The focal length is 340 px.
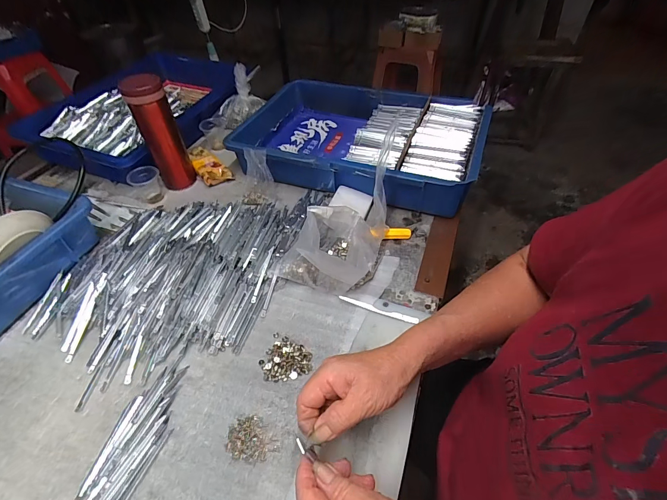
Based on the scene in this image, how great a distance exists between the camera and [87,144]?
0.603 metres

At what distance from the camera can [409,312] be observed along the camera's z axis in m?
0.420

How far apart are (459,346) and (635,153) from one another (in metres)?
1.697

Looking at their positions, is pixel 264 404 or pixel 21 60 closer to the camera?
pixel 264 404

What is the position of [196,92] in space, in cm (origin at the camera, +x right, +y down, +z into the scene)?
(-34.4, -39.6, 84.7)

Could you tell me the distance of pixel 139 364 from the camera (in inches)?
15.57

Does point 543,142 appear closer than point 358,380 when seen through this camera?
No

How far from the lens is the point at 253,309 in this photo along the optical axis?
0.437 metres

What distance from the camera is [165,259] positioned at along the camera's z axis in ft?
1.479

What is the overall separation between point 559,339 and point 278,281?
0.326 meters

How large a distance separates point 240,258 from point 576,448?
1.315 ft

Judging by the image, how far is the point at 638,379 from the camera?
17.5 cm

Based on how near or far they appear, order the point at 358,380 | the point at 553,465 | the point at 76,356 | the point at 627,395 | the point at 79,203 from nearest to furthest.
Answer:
the point at 627,395 < the point at 553,465 < the point at 358,380 < the point at 76,356 < the point at 79,203

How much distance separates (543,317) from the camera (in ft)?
0.872

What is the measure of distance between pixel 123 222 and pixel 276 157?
0.277 meters

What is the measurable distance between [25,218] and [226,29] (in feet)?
5.714

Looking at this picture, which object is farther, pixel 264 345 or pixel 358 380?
pixel 264 345

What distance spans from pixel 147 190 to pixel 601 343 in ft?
2.155

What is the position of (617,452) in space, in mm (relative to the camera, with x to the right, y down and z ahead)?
(144, 103, 171)

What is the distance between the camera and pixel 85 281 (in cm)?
45.6

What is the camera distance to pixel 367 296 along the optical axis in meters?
0.438

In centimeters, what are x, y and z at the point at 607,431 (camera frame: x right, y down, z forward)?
(14.6, 9.6, 17.9)

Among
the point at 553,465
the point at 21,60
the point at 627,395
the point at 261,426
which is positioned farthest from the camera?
the point at 21,60
